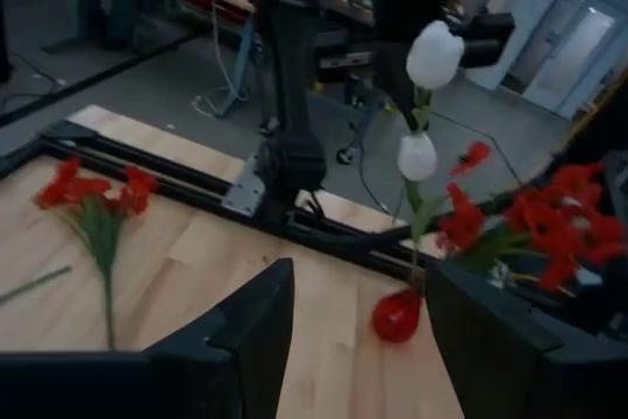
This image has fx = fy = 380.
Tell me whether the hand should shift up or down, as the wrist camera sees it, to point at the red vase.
down
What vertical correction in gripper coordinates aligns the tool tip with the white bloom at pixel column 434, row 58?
up 69 mm
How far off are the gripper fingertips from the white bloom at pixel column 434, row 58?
258 mm
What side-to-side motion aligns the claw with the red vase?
right 79 mm
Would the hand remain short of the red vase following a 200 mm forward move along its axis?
yes
